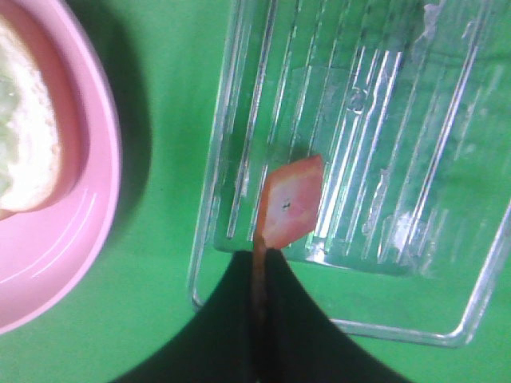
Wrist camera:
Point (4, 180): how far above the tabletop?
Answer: 23 mm.
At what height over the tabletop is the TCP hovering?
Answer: 90 mm.
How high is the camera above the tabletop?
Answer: 195 mm.
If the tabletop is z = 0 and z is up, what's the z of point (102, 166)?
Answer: 16 mm.
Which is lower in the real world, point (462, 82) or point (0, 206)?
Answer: Point (462, 82).
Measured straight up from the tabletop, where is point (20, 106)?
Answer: 24 mm.
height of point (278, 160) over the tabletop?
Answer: 0 mm.
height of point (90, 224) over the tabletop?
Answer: 16 mm.
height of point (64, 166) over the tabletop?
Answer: 19 mm.
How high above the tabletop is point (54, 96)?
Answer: 21 mm.
